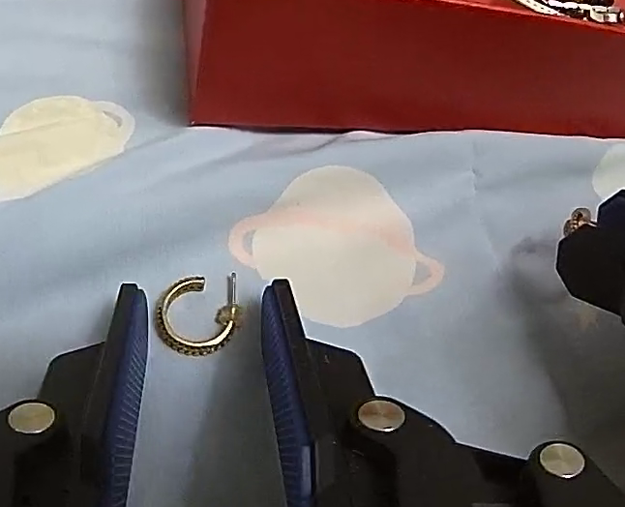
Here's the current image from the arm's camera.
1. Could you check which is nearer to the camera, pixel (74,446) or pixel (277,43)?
pixel (74,446)
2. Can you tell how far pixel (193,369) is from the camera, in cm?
12.2
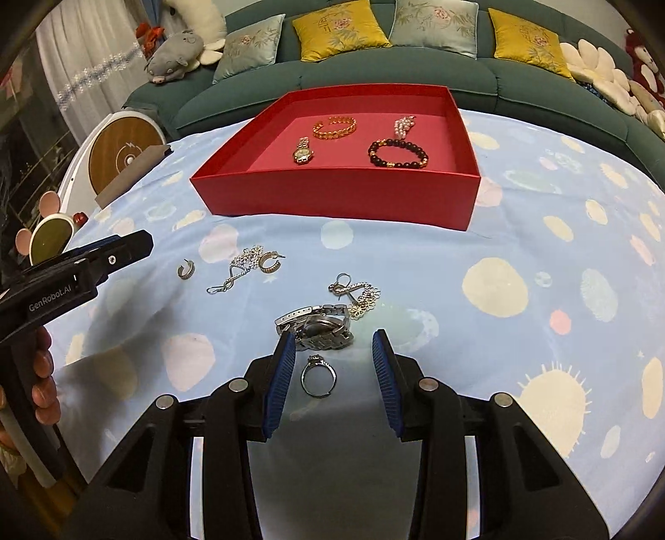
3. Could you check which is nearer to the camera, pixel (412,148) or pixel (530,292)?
pixel (530,292)
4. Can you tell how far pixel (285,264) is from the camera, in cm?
18.2
